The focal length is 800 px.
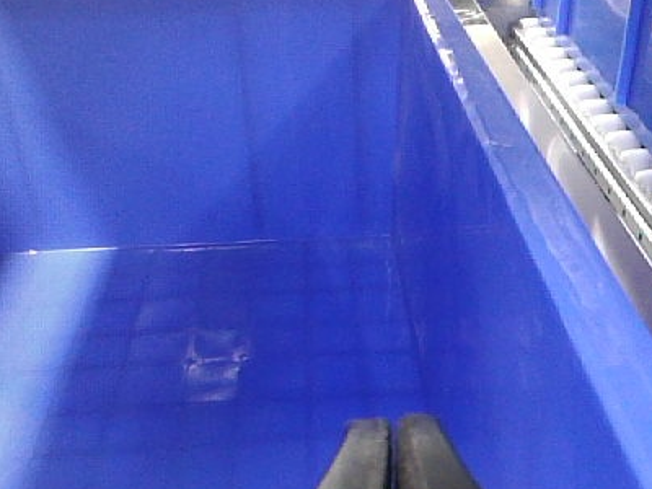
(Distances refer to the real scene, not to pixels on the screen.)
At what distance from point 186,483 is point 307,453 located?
0.180ft

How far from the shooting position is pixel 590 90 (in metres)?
0.74

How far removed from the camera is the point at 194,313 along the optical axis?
474mm

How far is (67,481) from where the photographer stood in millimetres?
367

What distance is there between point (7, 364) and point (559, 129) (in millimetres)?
484

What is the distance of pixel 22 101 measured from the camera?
48.8cm

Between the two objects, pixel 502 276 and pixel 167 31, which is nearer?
pixel 502 276

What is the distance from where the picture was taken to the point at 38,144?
19.74 inches

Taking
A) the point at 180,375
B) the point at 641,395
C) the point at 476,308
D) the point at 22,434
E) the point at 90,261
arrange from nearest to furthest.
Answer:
the point at 641,395 < the point at 476,308 < the point at 22,434 < the point at 180,375 < the point at 90,261

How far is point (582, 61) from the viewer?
0.79 metres

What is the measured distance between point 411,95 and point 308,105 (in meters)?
0.08

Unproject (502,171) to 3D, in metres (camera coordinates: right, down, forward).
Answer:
(0.057, -0.023, 0.259)

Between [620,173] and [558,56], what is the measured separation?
0.791 ft

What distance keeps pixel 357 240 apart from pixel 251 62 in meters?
0.13

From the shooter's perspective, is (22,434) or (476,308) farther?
(22,434)

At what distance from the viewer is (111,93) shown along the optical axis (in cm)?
48.6

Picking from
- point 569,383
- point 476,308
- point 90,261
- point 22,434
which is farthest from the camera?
point 90,261

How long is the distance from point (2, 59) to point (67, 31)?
1.61 inches

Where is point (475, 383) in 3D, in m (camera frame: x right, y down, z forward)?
(0.055, 0.052, 0.295)

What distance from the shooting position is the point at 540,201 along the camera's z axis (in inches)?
9.48

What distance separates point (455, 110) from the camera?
324 millimetres

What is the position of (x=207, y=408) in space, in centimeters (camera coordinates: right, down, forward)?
(-5.8, 8.1, 40.4)

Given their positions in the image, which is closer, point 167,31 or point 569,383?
point 569,383
